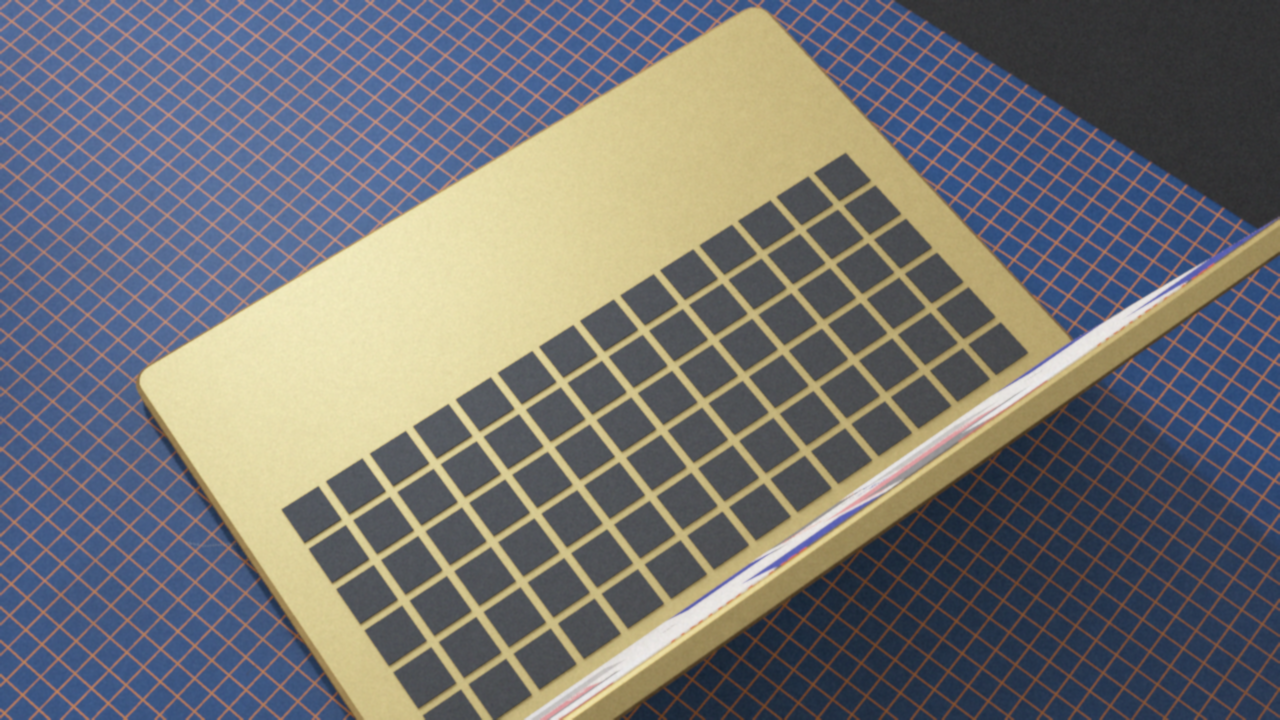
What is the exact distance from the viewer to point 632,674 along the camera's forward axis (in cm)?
49.0

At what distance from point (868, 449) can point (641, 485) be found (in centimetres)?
8.5

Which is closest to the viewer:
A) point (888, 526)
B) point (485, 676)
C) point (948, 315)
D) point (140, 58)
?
point (888, 526)

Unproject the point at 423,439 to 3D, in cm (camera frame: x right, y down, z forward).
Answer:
(-8.0, 3.0, 71.1)

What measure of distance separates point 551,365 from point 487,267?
5.0 centimetres

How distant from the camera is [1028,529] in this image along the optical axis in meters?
0.708

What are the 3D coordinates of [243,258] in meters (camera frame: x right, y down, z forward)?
(-0.158, -0.040, 0.762)

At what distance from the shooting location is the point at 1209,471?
2.357 feet

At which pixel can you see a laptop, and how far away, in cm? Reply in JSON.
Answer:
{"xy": [624, 391], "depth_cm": 72.0}

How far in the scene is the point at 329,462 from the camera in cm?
70.8

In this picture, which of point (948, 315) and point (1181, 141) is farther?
point (1181, 141)

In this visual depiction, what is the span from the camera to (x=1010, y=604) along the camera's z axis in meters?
0.695

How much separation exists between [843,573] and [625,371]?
11.1cm

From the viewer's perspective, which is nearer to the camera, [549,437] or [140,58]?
[549,437]

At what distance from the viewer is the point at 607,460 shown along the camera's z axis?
707 millimetres

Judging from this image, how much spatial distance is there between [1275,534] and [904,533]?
0.449 feet

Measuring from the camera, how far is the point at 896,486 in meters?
0.520

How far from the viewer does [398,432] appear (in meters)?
0.714
